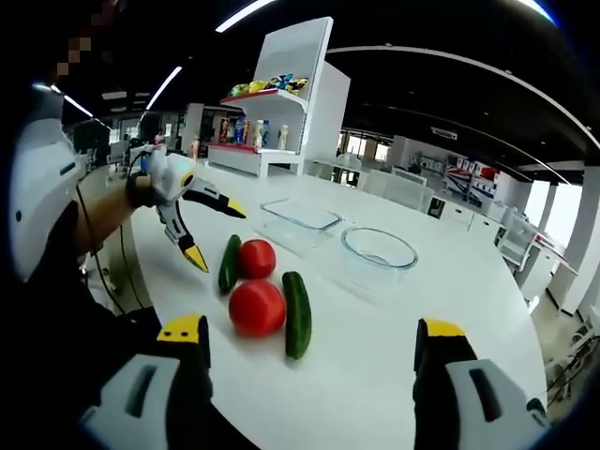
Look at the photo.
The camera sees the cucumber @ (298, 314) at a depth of 24 cm.
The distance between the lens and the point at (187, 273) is 30 cm.
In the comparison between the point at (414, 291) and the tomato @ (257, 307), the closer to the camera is the tomato @ (257, 307).
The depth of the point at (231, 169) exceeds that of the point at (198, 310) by 106 cm.
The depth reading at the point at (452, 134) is 460 cm.
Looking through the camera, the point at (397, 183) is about 114 cm away.
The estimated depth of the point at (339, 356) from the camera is 21 cm.
